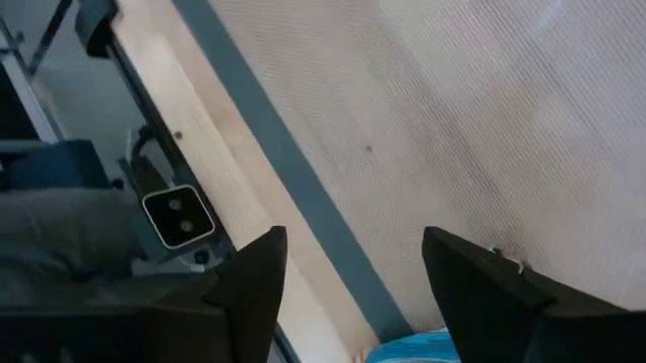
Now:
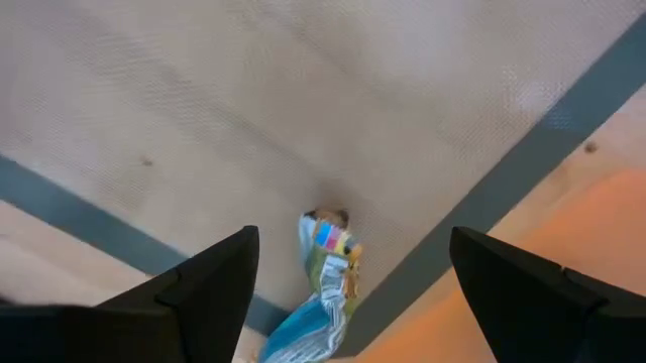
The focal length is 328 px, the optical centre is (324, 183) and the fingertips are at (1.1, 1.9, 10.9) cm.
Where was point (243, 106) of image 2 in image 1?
[469, 131]
